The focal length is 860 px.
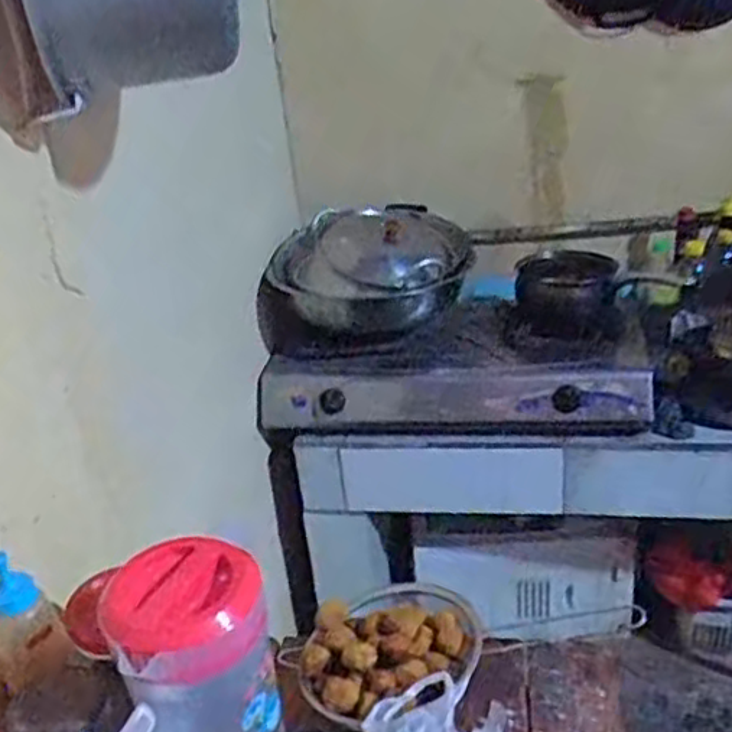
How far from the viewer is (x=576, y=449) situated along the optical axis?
155.4 cm

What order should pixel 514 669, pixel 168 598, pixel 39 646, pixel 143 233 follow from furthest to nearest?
1. pixel 143 233
2. pixel 514 669
3. pixel 39 646
4. pixel 168 598

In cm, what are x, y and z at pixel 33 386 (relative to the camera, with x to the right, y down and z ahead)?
(-36.6, 2.2, 93.6)

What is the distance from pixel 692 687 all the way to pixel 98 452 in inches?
52.51

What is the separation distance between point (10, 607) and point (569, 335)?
1.197 m

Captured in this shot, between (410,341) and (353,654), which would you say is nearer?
(353,654)

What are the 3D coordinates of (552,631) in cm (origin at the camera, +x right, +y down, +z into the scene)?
(40.4, 57.7, 187.2)

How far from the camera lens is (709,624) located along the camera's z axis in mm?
1815

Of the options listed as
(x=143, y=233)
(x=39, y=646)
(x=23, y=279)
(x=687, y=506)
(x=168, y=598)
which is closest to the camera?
(x=168, y=598)

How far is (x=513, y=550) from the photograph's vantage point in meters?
1.765

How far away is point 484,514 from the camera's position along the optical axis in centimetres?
167.7

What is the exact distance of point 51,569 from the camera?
2.942ft

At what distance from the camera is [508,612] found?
74.03 inches

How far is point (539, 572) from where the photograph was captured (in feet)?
5.890

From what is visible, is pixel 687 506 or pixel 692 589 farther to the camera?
pixel 692 589

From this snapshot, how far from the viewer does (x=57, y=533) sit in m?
0.921

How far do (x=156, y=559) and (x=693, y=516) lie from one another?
1.175m

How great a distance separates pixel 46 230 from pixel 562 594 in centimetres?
131.9

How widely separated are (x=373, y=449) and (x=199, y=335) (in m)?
0.398

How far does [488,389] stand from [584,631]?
0.664 meters

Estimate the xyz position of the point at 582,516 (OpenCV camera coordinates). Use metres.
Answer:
(0.409, 0.285, 1.641)

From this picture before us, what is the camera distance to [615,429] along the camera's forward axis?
5.072ft

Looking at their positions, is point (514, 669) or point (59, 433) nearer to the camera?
point (514, 669)
